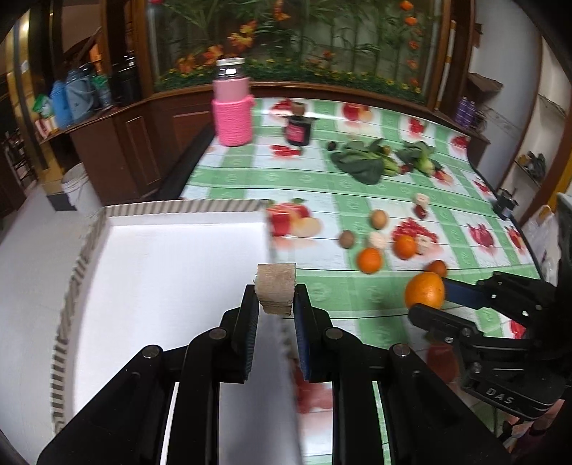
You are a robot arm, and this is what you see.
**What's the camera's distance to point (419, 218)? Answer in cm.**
It's 32.1 cm away.

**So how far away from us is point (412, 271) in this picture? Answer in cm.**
Close to 25.3 cm.

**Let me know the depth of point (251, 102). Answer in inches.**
Looks like 14.8 in.

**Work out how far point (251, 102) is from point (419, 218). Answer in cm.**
They're about 37.1 cm apart.

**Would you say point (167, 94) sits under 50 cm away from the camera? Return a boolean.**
false

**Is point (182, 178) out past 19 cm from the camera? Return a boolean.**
true

